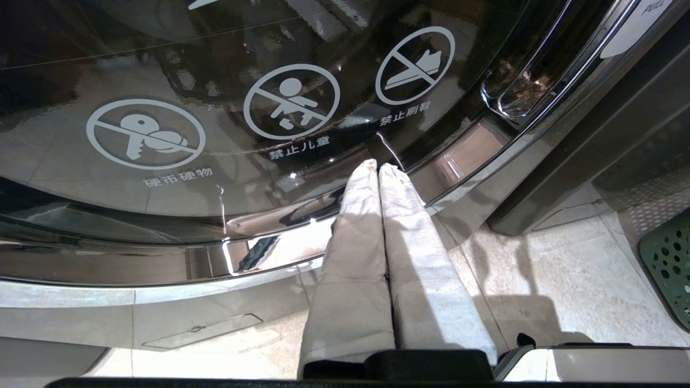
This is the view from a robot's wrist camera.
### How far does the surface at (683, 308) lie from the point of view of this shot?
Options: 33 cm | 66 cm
66 cm

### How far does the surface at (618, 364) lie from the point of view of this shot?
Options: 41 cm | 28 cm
41 cm

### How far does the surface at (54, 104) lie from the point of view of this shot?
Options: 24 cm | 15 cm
15 cm

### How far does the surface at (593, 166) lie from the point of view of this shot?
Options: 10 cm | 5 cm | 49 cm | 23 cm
49 cm

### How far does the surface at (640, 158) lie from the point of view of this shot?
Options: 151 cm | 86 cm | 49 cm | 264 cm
49 cm

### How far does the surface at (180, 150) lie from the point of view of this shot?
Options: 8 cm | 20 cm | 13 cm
20 cm

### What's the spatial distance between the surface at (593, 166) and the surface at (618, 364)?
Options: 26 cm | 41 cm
26 cm

